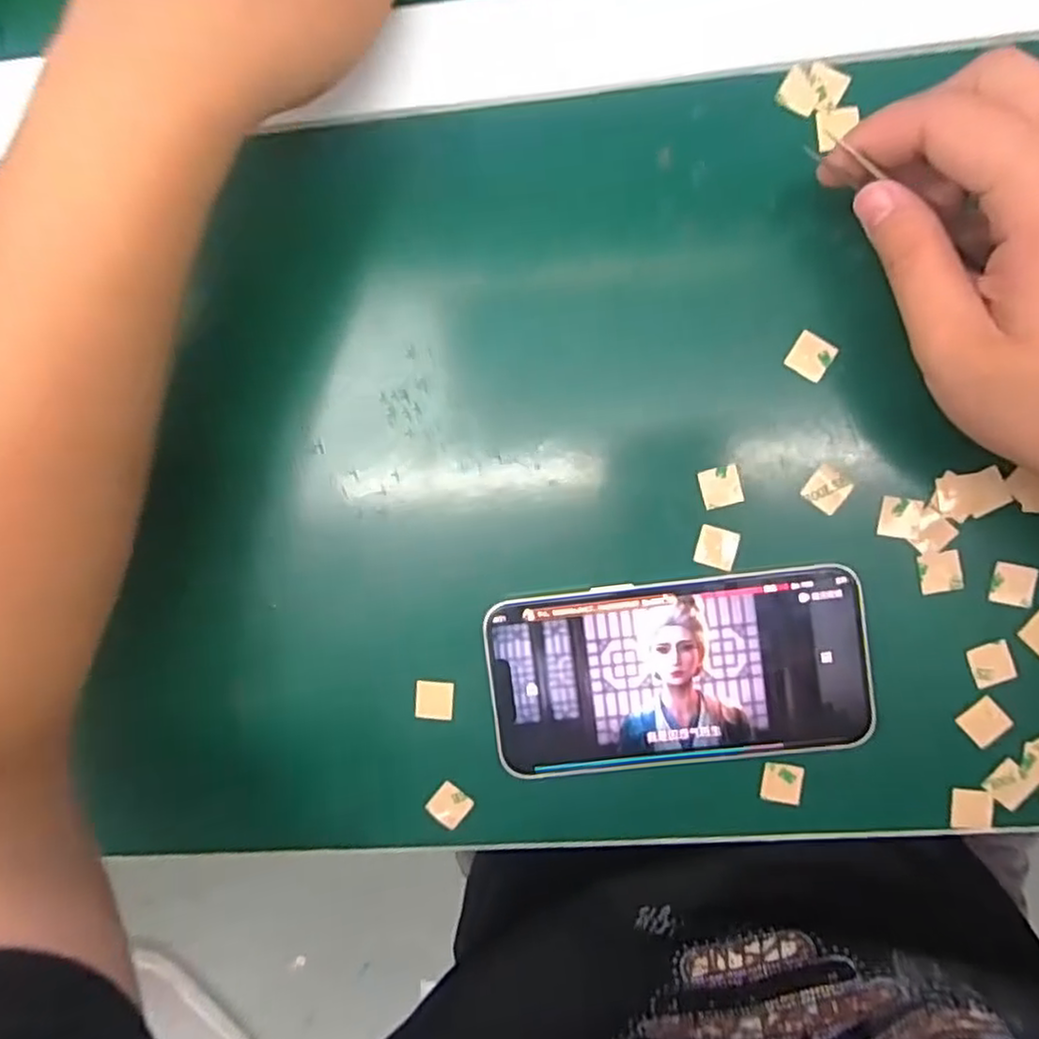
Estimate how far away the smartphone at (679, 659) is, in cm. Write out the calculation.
Edge pixels: (490, 686), (867, 651)
Actual size across the view ~ 14.8 cm
Size in pixels = sqrt((867 - 490)**2 + (686 - 651)**2) = 379 px
Focal length ~ 700 px
Depth = focal length * actual size / size in pixels = 700 * 14.8 / 379 = 27.3 cm
